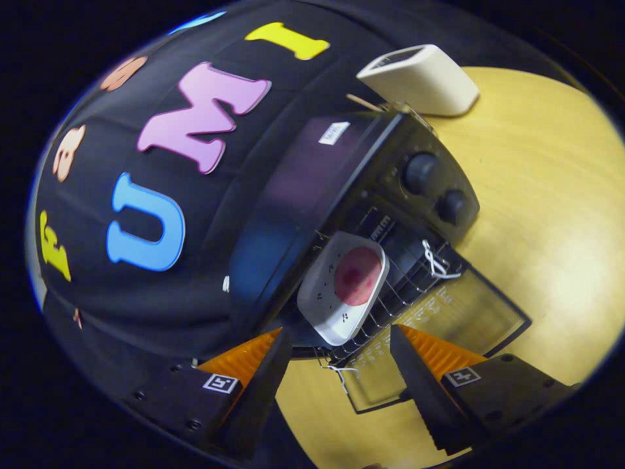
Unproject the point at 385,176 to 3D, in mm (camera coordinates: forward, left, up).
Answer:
(127, -46, 43)

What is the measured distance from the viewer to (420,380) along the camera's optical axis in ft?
0.226

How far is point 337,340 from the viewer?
0.716 ft

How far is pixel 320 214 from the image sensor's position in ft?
0.451

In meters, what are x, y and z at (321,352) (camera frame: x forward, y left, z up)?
(0.262, -0.008, -0.194)

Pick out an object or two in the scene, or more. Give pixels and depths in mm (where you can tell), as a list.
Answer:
- wooden table (556, 215)
- open black toaster oven (348, 189): 127 mm

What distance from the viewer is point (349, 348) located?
234mm

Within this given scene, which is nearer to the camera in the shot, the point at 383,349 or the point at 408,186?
the point at 408,186

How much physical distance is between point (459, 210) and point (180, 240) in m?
0.735

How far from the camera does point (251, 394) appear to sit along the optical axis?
0.064 meters

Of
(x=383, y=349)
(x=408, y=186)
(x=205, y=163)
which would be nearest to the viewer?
(x=408, y=186)

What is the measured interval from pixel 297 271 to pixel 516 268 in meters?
0.234

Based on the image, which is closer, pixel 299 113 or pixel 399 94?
pixel 399 94

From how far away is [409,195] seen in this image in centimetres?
14.1

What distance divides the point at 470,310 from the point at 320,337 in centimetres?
21.6

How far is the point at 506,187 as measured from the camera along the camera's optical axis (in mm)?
183

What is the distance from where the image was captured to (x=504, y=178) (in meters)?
0.187

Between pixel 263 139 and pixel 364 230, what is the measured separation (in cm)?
45.8
